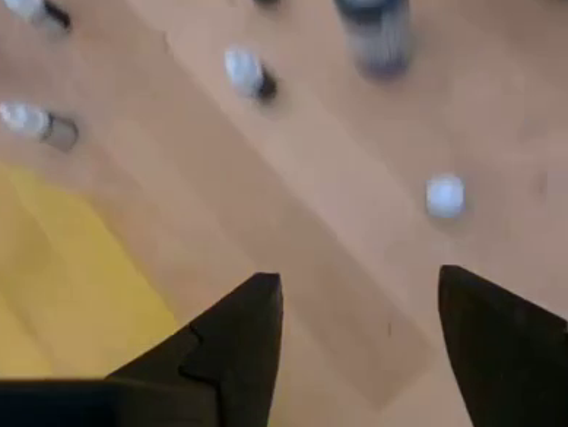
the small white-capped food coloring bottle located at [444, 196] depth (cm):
22
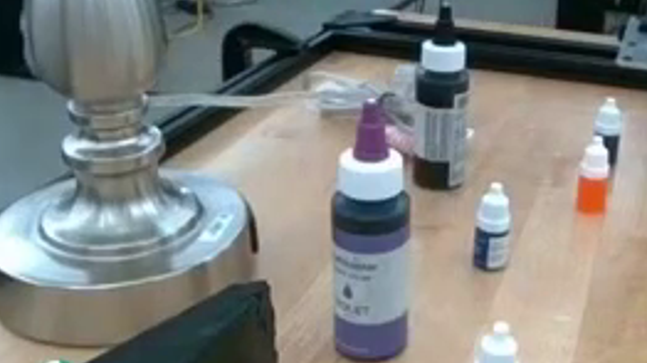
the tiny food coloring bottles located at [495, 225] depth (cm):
43
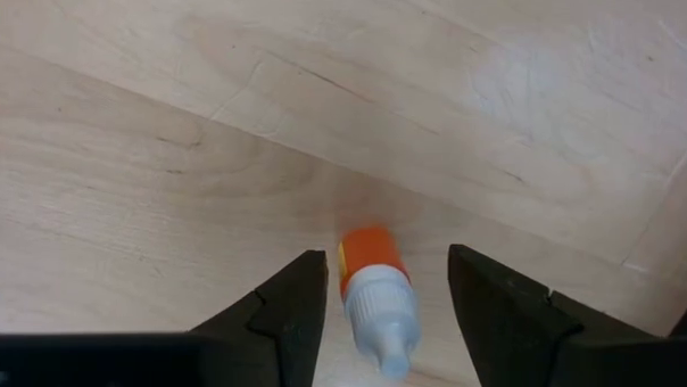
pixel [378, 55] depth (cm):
10
